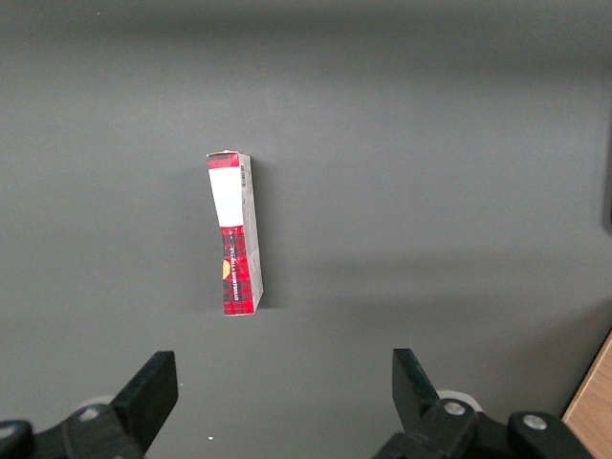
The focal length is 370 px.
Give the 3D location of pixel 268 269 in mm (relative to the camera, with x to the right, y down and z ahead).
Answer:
(-60, 52, 555)

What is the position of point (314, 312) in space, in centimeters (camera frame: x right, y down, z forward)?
(0.8, 11.7, 56.0)

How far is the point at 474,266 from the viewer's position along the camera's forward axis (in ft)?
1.79

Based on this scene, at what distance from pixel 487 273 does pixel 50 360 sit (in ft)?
2.24

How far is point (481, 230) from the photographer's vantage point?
537mm

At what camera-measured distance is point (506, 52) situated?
494 millimetres

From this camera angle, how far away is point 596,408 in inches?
21.36

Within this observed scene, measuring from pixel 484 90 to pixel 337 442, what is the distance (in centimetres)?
58.0

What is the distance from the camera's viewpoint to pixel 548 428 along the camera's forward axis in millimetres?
89

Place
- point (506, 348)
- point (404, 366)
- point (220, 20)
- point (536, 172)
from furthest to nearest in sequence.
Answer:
point (506, 348)
point (536, 172)
point (220, 20)
point (404, 366)

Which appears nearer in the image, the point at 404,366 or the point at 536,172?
the point at 404,366

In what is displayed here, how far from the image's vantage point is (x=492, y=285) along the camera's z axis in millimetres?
551

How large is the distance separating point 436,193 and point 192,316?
15.90 inches

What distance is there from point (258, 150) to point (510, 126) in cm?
35.1

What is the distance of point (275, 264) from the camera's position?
54.9cm

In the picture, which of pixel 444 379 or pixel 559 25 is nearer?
pixel 559 25

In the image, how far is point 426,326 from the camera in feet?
1.85

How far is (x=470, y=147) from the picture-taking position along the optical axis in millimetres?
516

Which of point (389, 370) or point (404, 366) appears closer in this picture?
point (404, 366)

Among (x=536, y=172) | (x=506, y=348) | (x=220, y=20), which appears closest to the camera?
(x=220, y=20)

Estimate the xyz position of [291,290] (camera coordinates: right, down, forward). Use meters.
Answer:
(-0.026, 0.083, 0.555)

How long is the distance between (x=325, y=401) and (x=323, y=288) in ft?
0.62

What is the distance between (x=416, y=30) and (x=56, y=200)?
0.55m
